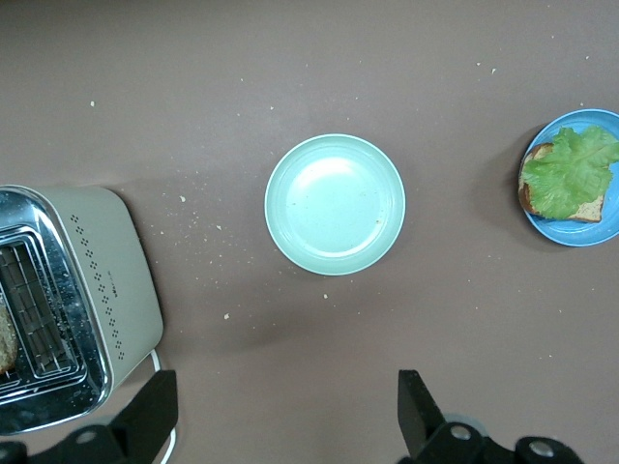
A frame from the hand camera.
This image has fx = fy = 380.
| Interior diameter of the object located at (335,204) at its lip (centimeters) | 19 |
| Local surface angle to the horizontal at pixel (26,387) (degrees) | 4 |
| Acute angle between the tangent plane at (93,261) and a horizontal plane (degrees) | 89 |
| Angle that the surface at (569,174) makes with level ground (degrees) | 2 |
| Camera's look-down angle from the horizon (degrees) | 83 |
